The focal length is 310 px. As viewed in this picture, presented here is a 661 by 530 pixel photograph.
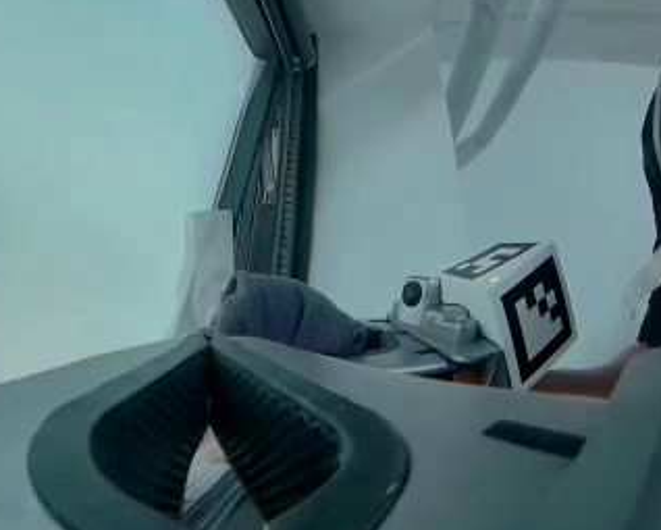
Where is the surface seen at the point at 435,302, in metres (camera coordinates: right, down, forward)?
(0.068, 0.025, 0.220)

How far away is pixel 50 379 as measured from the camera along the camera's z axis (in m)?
0.062

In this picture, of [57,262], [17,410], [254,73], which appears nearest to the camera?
[17,410]

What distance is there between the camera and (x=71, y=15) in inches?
6.46

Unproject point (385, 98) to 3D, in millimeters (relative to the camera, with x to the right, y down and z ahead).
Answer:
(130, -326, 611)

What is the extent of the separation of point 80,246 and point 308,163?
1.435 ft

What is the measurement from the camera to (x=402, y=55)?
2.027 feet

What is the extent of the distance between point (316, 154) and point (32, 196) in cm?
51.0

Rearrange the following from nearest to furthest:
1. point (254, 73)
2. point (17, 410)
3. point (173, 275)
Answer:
point (17, 410) < point (173, 275) < point (254, 73)

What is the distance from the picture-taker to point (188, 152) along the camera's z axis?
43.2 centimetres

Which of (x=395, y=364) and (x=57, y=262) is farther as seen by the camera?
(x=57, y=262)

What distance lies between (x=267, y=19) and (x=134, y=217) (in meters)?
0.435

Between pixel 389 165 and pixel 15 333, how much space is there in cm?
62.5

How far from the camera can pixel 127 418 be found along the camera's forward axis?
65 mm

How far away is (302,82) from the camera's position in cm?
59.0

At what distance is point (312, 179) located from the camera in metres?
0.598

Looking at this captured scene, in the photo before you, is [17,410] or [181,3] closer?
[17,410]

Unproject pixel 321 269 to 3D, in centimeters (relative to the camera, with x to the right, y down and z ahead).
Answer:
(-1.6, 0.8, 58.7)

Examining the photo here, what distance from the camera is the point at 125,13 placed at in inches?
8.94

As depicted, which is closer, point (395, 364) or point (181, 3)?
point (395, 364)

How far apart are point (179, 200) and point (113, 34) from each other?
0.269 meters

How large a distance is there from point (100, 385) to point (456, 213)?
590 millimetres

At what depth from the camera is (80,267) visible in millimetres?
282
